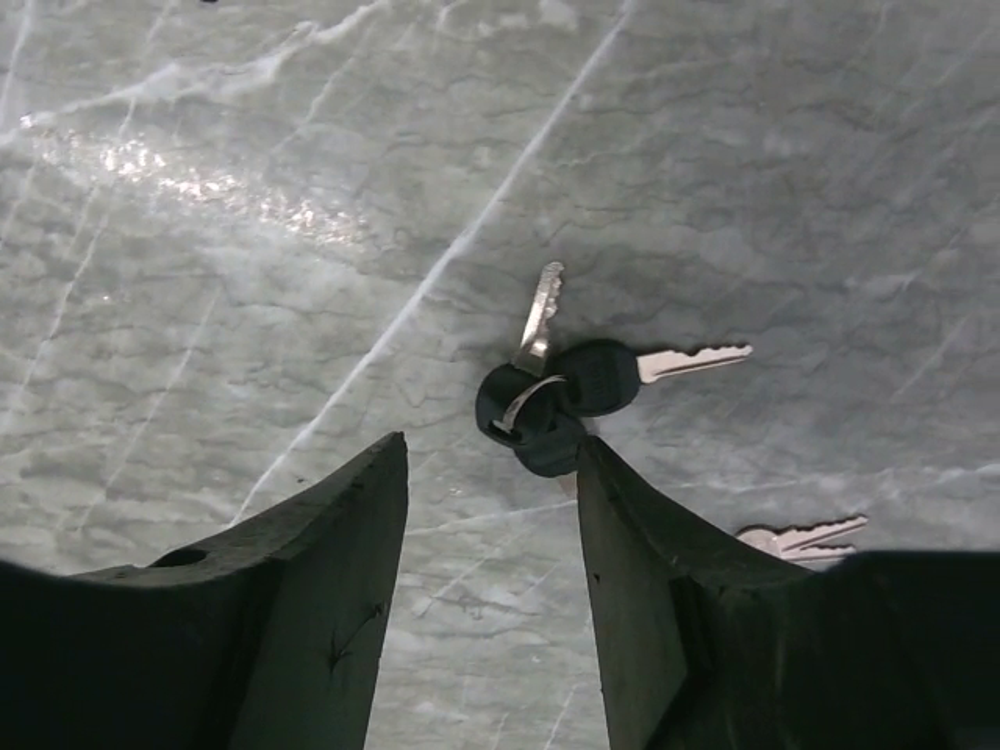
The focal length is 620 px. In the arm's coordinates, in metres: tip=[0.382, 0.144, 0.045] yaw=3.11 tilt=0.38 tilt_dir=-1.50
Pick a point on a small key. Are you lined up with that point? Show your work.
Small key: pixel (550, 457)
Spot straight below the gripper: (496, 396)
Error right in the picture ≈ 0.015 m
Error up in the picture ≈ -0.023 m
Picture right, in the arm's axes = (cos(yaw), sin(yaw)) = (cos(3.11), sin(3.11)) = (-1.000, 0.032)
Picture up, in the arm's axes = (-sin(yaw), cos(yaw)) = (-0.032, -1.000)
Move = error right × picture right + error up × picture up = 0.015 × (-1.000, 0.032) + (-0.023) × (-0.032, -1.000) = (-0.014, 0.023) m
Target = tip + move = (0.382, 0.144) + (-0.014, 0.023) = (0.368, 0.167) m
Length of the move = √((-0.014)² + 0.023²) = 0.027 m
Lined up (within 0.02 m)? 0.027 ≥ 0.02, so no
